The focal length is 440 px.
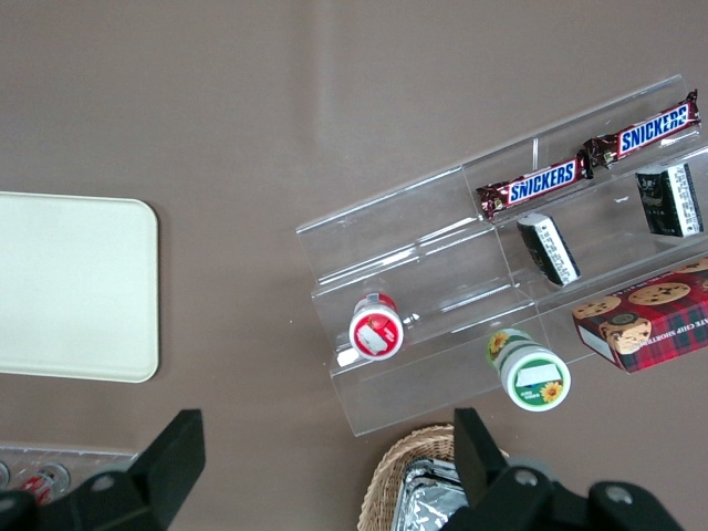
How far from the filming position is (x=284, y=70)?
55.3 centimetres

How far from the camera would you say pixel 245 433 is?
2.051ft

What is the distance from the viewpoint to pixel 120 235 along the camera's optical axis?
596 millimetres

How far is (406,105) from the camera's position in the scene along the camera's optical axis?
0.552 metres

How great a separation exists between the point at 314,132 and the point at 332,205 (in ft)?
0.314

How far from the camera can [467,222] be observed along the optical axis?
562mm

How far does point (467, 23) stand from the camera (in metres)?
0.535

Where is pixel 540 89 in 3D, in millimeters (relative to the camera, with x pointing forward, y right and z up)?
(543, 221, 214)

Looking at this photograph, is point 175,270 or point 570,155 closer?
point 570,155

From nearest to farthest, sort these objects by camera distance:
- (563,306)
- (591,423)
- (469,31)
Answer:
(563,306)
(469,31)
(591,423)

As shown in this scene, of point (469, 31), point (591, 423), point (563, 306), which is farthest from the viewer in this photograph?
point (591, 423)

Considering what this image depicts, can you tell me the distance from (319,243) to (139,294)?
259mm

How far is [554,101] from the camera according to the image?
54.4cm

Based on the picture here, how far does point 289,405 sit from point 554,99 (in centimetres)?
53.1

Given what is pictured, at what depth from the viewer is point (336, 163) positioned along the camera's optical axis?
566mm

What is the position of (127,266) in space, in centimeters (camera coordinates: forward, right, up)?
(60.1, -31.7, -0.5)

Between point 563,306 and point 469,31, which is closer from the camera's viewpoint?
point 563,306

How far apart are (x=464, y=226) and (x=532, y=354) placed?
0.249 m

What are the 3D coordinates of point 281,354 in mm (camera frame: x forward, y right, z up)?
(606, -109, -128)

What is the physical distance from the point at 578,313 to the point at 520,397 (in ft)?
0.438

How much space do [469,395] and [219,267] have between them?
36.1cm

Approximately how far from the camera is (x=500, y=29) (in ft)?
1.754

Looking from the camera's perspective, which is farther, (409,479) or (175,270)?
(175,270)
